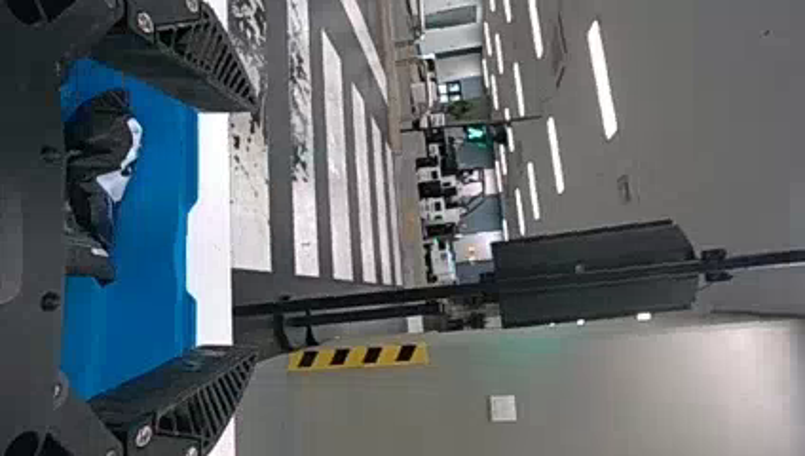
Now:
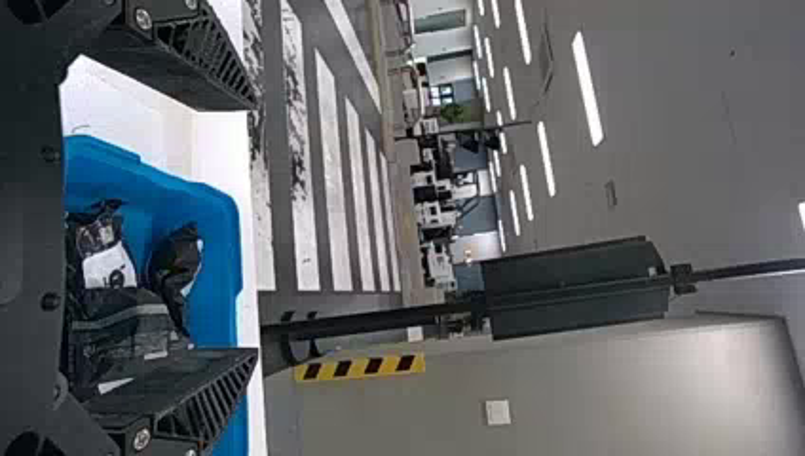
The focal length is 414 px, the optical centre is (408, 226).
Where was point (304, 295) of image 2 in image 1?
[302, 280]
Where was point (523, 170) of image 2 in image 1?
[530, 166]
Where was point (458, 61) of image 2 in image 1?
[467, 59]
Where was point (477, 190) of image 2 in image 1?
[482, 189]
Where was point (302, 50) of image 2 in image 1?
[309, 27]
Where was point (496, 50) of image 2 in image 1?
[506, 46]
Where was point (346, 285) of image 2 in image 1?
[346, 274]
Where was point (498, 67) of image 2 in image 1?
[508, 63]
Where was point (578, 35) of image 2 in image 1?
[594, 24]
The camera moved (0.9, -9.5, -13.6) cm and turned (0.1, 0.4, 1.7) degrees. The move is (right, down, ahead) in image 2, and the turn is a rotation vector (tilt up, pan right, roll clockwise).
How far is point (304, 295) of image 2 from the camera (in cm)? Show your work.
In image 1: (302, 280)
Lens distortion: small
With the camera's turn undone = (302, 280) rotated by (-0.1, -0.4, -1.7) degrees = (301, 284)
Shift in y = 284 - 295 = -11 px
Pixels from centre = 284 - 226 = 58 px
Depth = (focal length * move down - pixels from centre * move ahead) / shift = (414 * (-9.5) - 58 * (-13.6)) / (-11) = (-3933 - (-788.8)) / (-11) = -3144.2 / (-11) = 285.8 cm
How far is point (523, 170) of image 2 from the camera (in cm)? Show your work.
In image 1: (530, 166)
Lens distortion: small
With the camera's turn undone = (530, 166) rotated by (-0.1, -0.4, -1.7) degrees = (525, 163)
Shift in y = 163 - 170 = -7 px, too small to triangulate
Depth by eye ~ 726.7 cm
